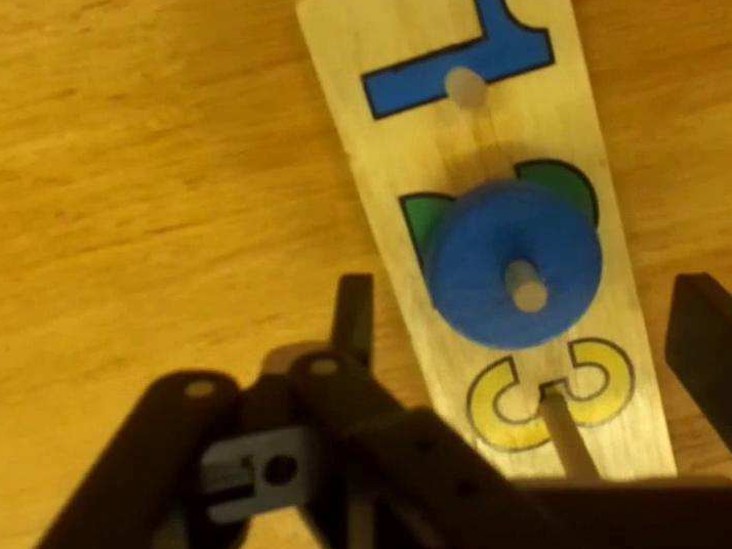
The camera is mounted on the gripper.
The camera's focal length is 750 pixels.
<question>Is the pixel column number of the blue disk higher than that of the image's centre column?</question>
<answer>yes</answer>
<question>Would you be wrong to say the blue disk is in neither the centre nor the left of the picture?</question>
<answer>no</answer>
